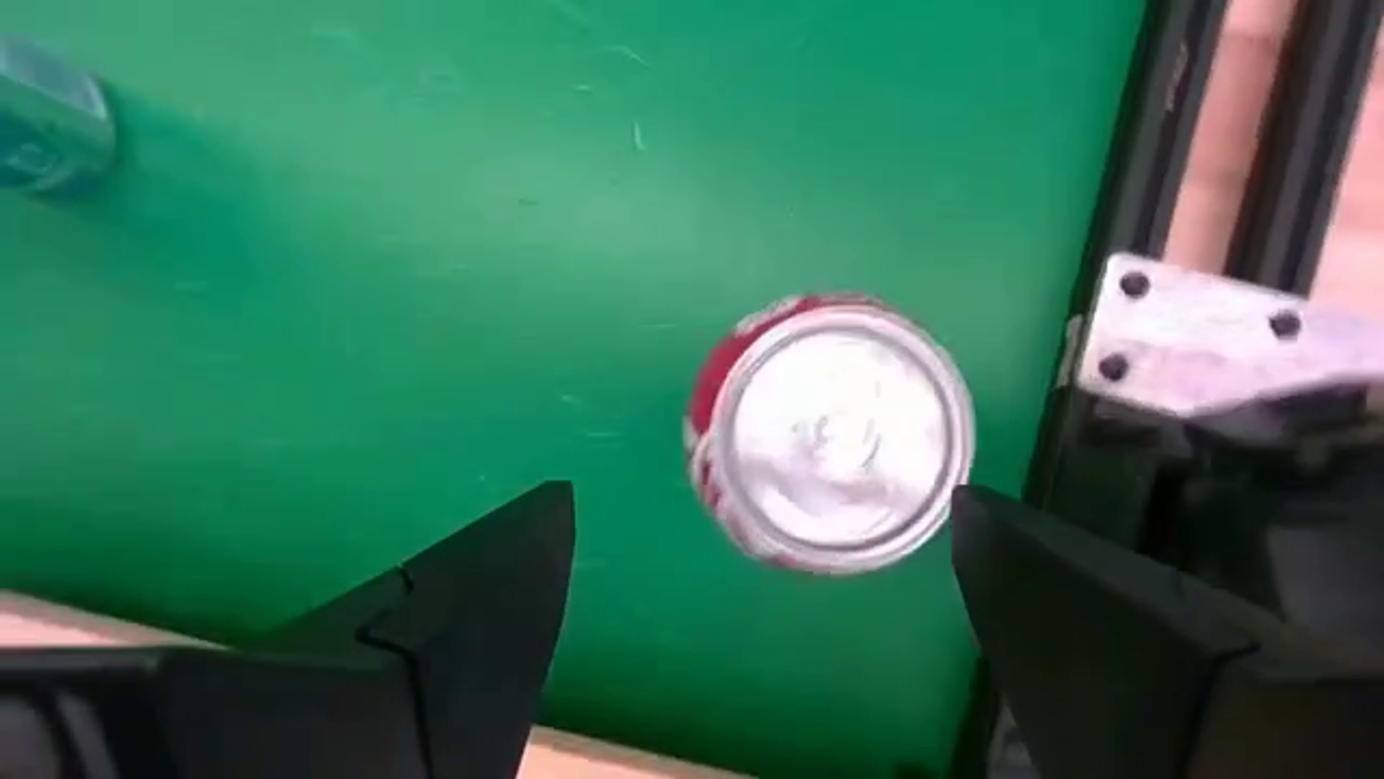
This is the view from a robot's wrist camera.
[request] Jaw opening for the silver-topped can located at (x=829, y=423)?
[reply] Around 60 mm.
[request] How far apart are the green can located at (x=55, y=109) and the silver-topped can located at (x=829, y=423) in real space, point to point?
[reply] Around 291 mm.
